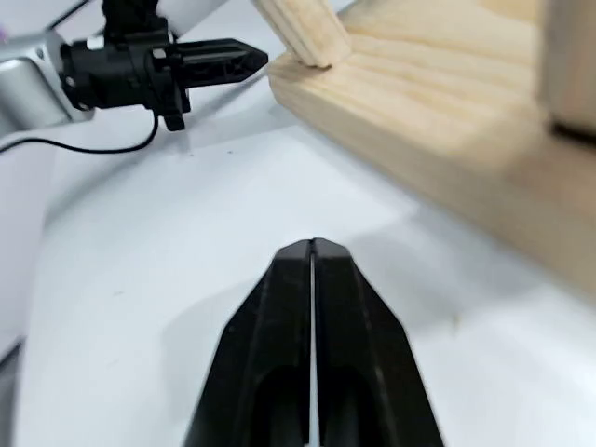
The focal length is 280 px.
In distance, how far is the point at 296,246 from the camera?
8.7 centimetres

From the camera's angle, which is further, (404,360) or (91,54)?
(91,54)

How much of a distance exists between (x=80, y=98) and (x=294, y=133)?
0.560ft

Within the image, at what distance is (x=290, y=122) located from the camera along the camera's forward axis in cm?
22.7

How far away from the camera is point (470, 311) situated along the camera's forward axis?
3.95 inches

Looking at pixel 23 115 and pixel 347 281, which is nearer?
pixel 347 281

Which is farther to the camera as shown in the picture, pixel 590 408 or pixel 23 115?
pixel 23 115

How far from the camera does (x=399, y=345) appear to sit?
0.060 meters

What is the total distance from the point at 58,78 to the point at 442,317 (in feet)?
0.967

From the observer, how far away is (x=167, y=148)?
11.26 inches

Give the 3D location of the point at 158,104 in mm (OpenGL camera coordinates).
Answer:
(-119, 110, -236)

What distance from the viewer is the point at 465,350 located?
0.311 feet

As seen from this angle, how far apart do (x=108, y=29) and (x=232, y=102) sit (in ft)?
0.356

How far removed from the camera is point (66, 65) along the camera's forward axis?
210 mm

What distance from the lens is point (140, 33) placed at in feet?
0.721

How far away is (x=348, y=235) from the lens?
137mm

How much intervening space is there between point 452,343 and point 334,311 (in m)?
0.059

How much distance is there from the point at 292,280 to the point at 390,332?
0.085ft

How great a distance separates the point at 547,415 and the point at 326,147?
162mm

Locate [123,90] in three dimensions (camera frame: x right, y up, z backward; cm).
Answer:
(-14.3, 11.7, -22.6)

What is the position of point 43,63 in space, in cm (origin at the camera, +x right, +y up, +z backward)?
(-18.7, 12.5, -20.0)
